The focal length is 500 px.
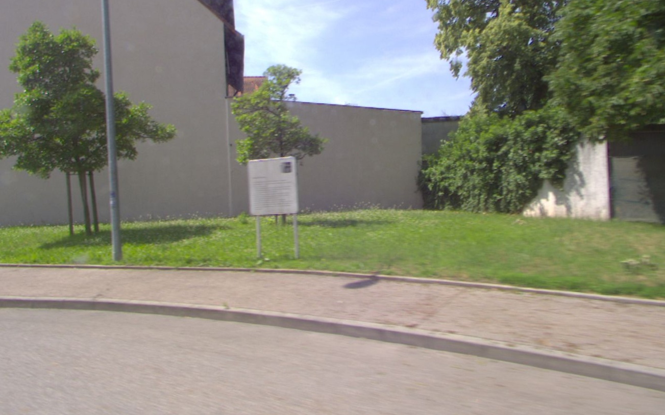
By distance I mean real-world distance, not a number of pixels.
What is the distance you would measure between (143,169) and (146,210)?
142 centimetres

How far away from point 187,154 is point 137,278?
11.0 metres

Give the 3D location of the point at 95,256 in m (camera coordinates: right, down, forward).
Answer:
(-4.39, 0.86, 9.32)

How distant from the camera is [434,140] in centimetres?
2425

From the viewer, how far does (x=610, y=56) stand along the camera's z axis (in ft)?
33.2

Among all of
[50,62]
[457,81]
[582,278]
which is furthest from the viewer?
[457,81]

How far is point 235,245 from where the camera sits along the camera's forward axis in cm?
989

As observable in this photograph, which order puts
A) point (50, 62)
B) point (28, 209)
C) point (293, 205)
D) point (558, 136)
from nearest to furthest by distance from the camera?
point (293, 205)
point (50, 62)
point (558, 136)
point (28, 209)

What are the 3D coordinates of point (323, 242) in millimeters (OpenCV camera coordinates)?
(-179, 629, 9539)

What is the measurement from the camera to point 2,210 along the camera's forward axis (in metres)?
17.3

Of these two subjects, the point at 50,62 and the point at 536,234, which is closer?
the point at 536,234

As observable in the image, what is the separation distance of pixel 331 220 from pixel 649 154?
832 cm

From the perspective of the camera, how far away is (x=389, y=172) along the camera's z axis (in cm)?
2044

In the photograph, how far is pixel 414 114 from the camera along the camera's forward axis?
20.7m

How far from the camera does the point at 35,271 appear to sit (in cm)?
890

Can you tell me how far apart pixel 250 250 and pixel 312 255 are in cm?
138

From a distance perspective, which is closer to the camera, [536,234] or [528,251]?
[528,251]

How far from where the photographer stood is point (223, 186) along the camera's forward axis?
18.5m

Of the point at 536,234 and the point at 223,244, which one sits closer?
the point at 536,234

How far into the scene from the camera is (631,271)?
6.14 meters

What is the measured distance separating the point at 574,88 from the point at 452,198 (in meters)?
8.96

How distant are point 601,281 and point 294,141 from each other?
863 cm

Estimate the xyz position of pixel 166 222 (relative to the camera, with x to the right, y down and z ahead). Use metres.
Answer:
(-4.93, 0.41, 14.91)
